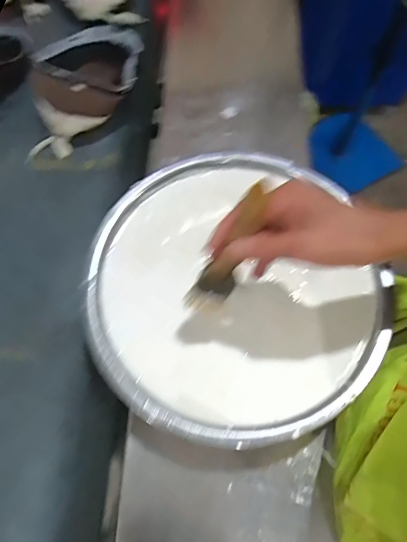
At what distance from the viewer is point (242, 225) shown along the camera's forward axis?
28.8 centimetres

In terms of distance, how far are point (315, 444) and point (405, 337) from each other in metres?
0.16

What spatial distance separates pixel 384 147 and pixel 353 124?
0.552ft

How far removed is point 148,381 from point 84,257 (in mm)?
251

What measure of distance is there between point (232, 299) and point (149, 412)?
14.1 centimetres

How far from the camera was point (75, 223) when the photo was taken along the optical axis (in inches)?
22.62

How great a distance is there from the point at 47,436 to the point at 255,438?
272mm

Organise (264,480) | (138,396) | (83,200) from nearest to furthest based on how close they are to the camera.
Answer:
(138,396) < (264,480) < (83,200)

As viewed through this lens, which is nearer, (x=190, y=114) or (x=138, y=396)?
(x=138, y=396)

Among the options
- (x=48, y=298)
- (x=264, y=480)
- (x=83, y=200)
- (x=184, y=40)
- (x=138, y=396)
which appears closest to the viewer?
(x=138, y=396)

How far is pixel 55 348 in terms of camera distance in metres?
0.50

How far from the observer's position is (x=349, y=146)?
4.903 feet

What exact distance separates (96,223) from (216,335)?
291 mm

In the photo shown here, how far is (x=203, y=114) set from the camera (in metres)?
0.64

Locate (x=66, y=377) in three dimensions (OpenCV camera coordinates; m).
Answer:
(-0.181, 0.141, 0.488)

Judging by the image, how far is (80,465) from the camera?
1.471ft

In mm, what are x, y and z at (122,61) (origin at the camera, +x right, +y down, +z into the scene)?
(-152, -391, 685)

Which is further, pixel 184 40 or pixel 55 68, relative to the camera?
pixel 184 40

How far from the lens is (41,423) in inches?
18.33

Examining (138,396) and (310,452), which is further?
(310,452)

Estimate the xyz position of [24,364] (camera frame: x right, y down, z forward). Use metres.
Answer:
(-0.239, 0.125, 0.491)

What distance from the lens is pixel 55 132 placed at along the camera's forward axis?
2.026 ft

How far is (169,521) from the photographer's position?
39.8cm
